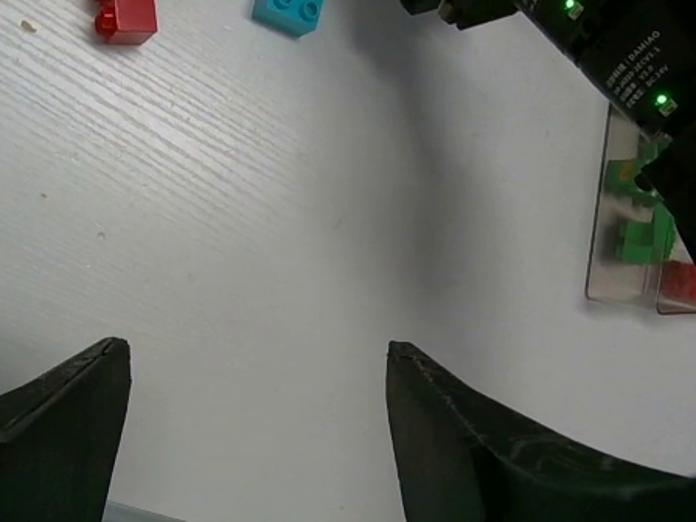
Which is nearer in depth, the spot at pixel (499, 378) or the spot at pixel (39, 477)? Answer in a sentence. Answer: Of the spot at pixel (499, 378) and the spot at pixel (39, 477), nearest the camera position is the spot at pixel (39, 477).
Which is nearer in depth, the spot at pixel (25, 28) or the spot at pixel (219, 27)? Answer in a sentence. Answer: Of the spot at pixel (25, 28) and the spot at pixel (219, 27), nearest the camera position is the spot at pixel (25, 28).
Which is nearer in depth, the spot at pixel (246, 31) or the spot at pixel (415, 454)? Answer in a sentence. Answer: Of the spot at pixel (246, 31) and the spot at pixel (415, 454), nearest the camera position is the spot at pixel (415, 454).
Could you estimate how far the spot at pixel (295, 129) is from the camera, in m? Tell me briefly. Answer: The depth of the spot at pixel (295, 129) is 0.36 m.
